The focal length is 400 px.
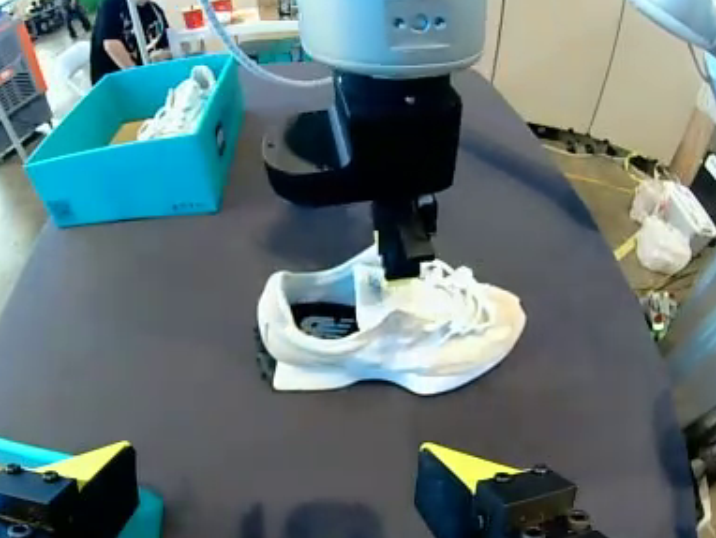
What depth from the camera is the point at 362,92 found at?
0.623ft

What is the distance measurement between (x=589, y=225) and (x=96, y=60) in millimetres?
2125

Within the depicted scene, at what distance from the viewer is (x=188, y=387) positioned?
15.00 inches

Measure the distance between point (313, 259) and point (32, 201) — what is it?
239.7 centimetres

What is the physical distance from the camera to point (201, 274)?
1.591ft

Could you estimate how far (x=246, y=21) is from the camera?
5.259 ft

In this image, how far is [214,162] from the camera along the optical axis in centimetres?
54.4

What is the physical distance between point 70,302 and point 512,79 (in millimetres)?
2475

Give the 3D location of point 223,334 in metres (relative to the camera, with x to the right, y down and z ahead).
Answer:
(-0.152, 0.075, 0.429)

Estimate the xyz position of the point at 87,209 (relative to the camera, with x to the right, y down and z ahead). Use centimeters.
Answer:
(-42.2, -10.5, 51.8)

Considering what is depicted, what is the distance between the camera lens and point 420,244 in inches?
9.37

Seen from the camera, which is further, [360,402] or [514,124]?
[514,124]

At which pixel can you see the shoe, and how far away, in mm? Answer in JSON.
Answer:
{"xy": [394, 336], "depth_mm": 342}

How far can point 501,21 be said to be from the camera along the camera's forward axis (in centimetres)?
184.2

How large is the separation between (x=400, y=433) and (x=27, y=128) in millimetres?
3513

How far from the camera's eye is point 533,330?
0.46 meters

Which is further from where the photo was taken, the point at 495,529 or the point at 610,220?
the point at 610,220

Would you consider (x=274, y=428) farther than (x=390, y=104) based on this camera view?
Yes
